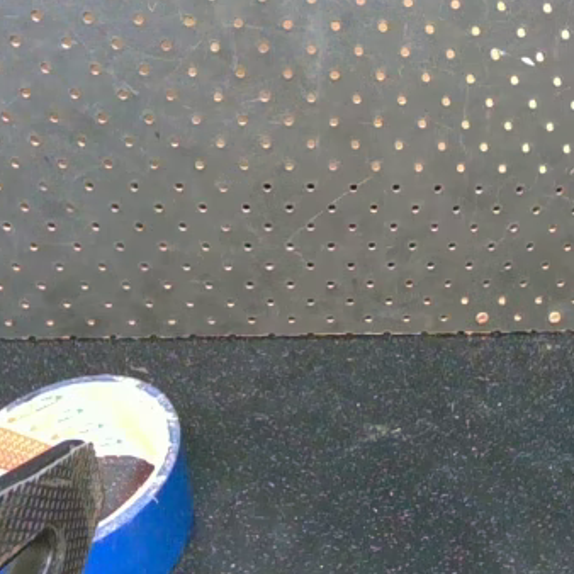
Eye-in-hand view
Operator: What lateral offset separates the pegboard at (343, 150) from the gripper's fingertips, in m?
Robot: 0.011 to the left
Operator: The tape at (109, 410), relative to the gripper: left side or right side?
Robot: left
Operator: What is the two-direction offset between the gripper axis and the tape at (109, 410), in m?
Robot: 0.118 to the left / 0.106 down
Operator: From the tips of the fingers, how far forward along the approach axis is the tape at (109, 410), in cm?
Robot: 12.6
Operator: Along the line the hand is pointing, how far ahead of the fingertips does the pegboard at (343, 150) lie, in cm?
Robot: 24.3
